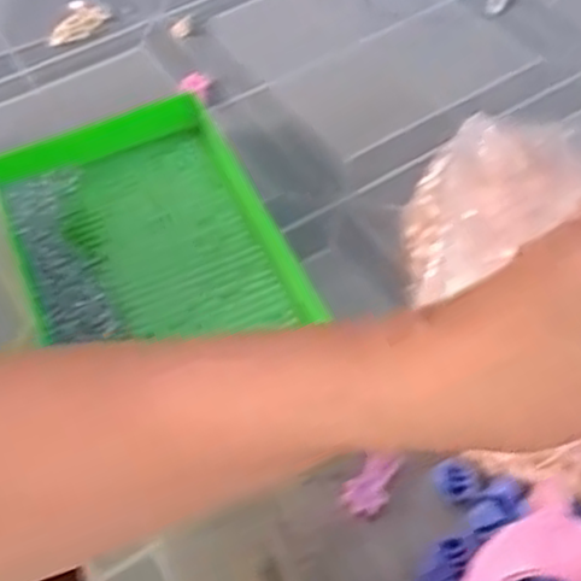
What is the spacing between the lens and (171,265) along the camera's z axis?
21.70 inches

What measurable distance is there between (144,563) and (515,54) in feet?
1.471

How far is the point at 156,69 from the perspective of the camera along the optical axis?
27.74 inches

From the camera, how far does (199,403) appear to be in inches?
12.64

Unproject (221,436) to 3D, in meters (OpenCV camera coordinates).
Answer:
(-0.024, 0.051, 0.322)

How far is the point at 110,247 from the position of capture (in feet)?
1.856

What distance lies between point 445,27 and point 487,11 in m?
0.041

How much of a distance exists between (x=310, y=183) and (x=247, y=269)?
0.288 ft

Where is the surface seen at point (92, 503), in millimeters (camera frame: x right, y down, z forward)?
(-71, 75, 329)

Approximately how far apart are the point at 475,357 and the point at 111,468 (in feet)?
0.447

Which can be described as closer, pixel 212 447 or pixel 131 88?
pixel 212 447

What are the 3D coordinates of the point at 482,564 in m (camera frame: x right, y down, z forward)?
(0.069, 0.097, 0.324)

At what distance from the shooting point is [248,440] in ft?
1.047

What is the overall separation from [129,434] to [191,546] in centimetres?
14.7

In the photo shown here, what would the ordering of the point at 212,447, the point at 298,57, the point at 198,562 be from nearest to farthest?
1. the point at 212,447
2. the point at 198,562
3. the point at 298,57

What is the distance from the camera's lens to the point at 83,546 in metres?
0.342

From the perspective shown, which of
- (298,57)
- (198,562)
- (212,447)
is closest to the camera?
(212,447)

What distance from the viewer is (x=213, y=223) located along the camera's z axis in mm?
574

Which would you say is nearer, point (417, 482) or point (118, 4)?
point (417, 482)

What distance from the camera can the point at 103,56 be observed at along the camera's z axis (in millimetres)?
722

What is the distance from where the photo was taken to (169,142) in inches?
24.34
